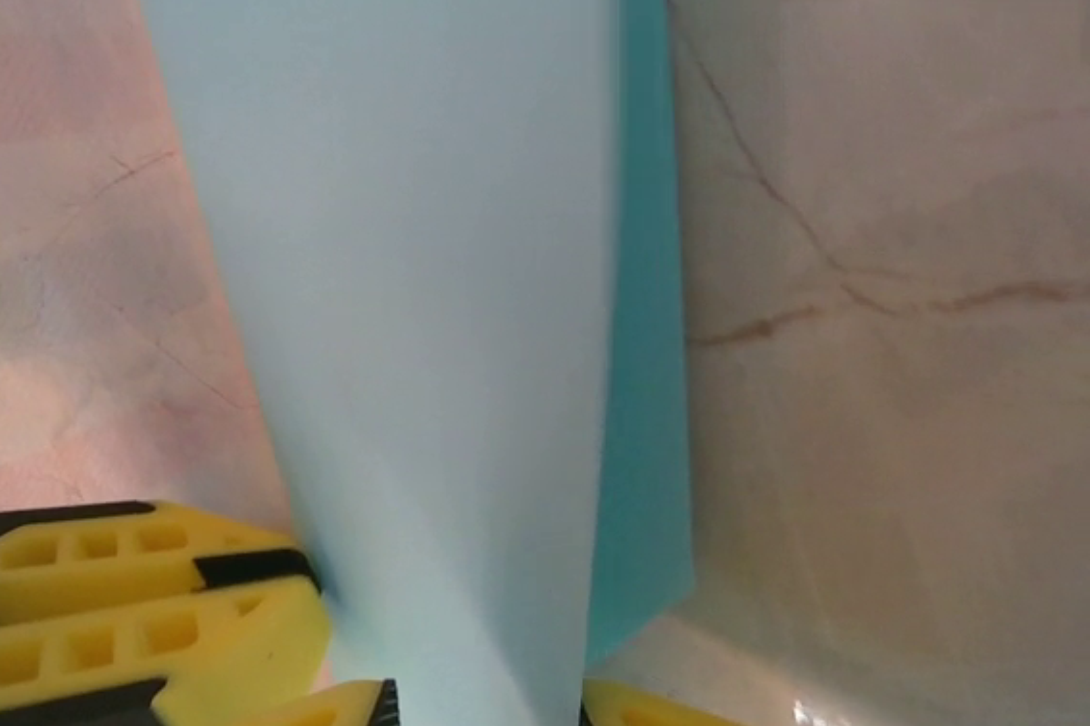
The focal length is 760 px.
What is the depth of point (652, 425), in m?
0.091
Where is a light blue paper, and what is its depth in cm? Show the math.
Pixel: (643, 554)
Edge pixels: (639, 629), (668, 50)
Apparent span = sqrt((668 - 639)**2 + (629 - 50)**2) = 580 px
Real span ~ 7.2 cm
Distance from the camera = focal length * real span / apparent span = 760 * 7.2 / 580 = 9.4 cm
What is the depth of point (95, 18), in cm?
13.5
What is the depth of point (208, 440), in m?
0.176
